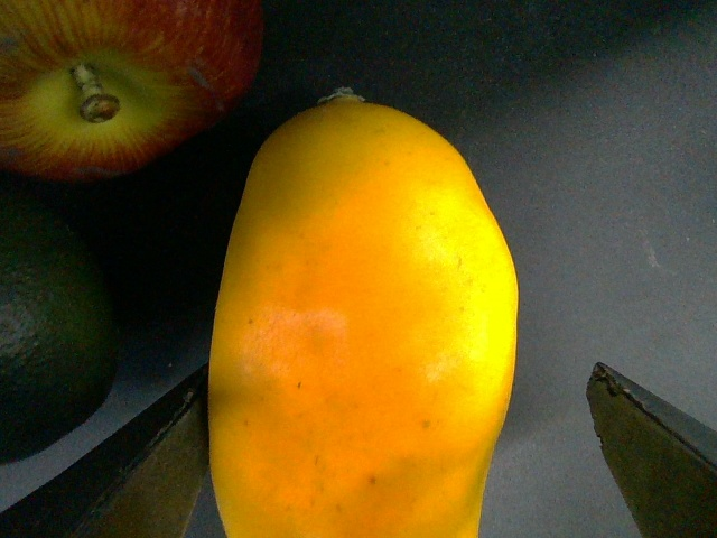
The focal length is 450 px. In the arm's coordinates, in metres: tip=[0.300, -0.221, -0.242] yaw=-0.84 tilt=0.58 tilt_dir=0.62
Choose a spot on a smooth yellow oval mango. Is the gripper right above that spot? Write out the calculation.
Smooth yellow oval mango: at (360, 336)
Where the gripper would land: (393, 374)
Offset right in the image ≈ -0.011 m
Offset up in the image ≈ 0.011 m
Image right, in the arm's axes = (cos(yaw), sin(yaw)) = (cos(-0.84), sin(-0.84)) = (0.667, -0.745)
Image up, in the arm's axes = (-sin(yaw), cos(yaw)) = (0.745, 0.667)
Move = offset right · image right + offset up · image up = -0.011 · (0.667, -0.745) + 0.011 · (0.745, 0.667) = (0.001, 0.016) m
Target = tip + move = (0.300, -0.221) + (0.001, 0.016) = (0.301, -0.205) m
Length of the move = √(0.001² + 0.016²) = 0.016 m
Lined up (within 0.02 m)? 0.016 < 0.02, so yes
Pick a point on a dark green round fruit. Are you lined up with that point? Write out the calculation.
Dark green round fruit: at (45, 325)
Where the gripper would land: (393, 374)
Offset right in the image ≈ -0.071 m
Offset up in the image ≈ 0.010 m
Image right, in the arm's axes = (cos(yaw), sin(yaw)) = (cos(-0.84), sin(-0.84)) = (0.667, -0.745)
Image up, in the arm's axes = (-sin(yaw), cos(yaw)) = (0.745, 0.667)
Move = offset right · image right + offset up · image up = -0.071 · (0.667, -0.745) + 0.010 · (0.745, 0.667) = (-0.040, 0.060) m
Target = tip + move = (0.300, -0.221) + (-0.040, 0.060) = (0.260, -0.161) m
Length of the move = √((-0.040)² + 0.060²) = 0.072 m
Lined up (within 0.02 m)? 0.072 ≥ 0.02, so no
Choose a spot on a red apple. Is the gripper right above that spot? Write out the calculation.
Red apple: at (122, 79)
Where the gripper would land: (393, 374)
Offset right in the image ≈ -0.054 m
Offset up in the image ≈ 0.057 m
Image right, in the arm's axes = (cos(yaw), sin(yaw)) = (cos(-0.84), sin(-0.84)) = (0.667, -0.745)
Image up, in the arm's axes = (-sin(yaw), cos(yaw)) = (0.745, 0.667)
Move = offset right · image right + offset up · image up = -0.054 · (0.667, -0.745) + 0.057 · (0.745, 0.667) = (0.006, 0.078) m
Target = tip + move = (0.300, -0.221) + (0.006, 0.078) = (0.306, -0.143) m
Length of the move = √(0.006² + 0.078²) = 0.078 m
Lined up (within 0.02 m)? 0.078 ≥ 0.02, so no
